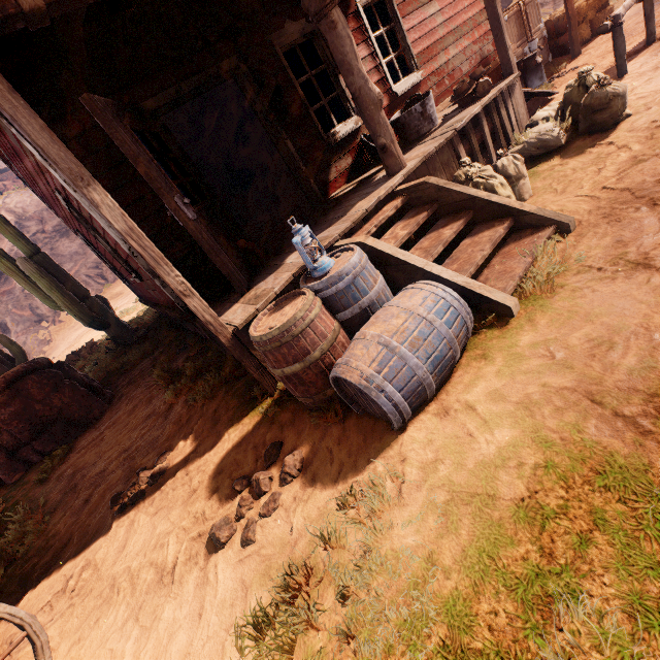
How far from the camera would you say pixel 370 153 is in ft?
19.1

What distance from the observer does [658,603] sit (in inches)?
44.2

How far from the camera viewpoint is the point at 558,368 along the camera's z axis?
6.48ft

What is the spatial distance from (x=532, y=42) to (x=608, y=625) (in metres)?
12.6

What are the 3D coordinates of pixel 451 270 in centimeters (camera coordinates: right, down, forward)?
(104, -51, 285)

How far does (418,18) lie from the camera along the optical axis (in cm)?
650

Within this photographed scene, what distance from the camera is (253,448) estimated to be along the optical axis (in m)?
3.02

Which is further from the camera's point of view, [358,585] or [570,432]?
[570,432]

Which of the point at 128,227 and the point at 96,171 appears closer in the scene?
the point at 128,227

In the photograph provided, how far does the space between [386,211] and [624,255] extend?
2.20 meters

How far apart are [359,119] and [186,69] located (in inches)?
116

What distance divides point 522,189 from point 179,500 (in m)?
5.05

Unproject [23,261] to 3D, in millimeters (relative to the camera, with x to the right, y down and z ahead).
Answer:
(-7626, -1705, 8203)

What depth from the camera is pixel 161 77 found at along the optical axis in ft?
13.9

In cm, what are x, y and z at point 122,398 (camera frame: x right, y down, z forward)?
(-415, 137, 659)

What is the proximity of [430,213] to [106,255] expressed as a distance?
25.0 ft

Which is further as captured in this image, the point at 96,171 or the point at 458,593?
the point at 96,171

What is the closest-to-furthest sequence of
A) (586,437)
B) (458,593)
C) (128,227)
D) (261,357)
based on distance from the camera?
(458,593) → (586,437) → (128,227) → (261,357)

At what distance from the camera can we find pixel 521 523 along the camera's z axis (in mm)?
1454

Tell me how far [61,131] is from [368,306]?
161 inches

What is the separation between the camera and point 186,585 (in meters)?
2.24

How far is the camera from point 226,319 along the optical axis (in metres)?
3.46

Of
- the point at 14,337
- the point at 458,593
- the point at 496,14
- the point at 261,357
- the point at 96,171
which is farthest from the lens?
the point at 14,337
